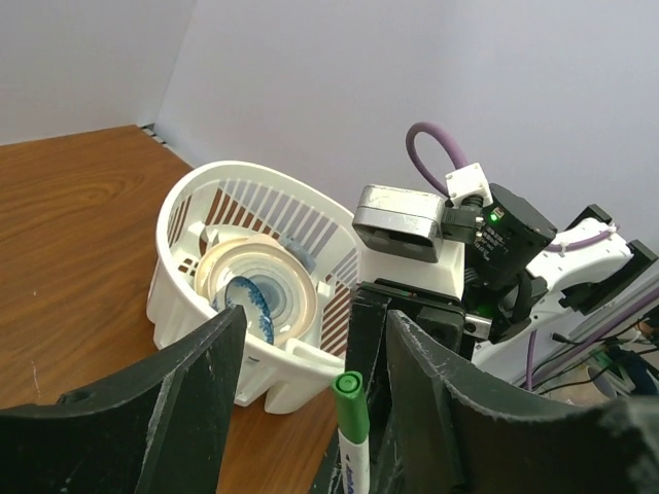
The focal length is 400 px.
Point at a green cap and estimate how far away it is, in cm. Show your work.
Pixel: (348, 385)
Edges: (336, 410), (366, 405)
Apparent span = √((366 - 336)² + (410 - 405)²) = 30 px
Actual span ≈ 1.1 cm
Distance from the camera = focal length · actual span / apparent span = 400 · 1.1 / 30 = 14.7 cm
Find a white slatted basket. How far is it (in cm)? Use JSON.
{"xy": [291, 367], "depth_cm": 44.9}
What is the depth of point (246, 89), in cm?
85.3
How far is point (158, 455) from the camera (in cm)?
7.3
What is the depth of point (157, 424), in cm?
7.2
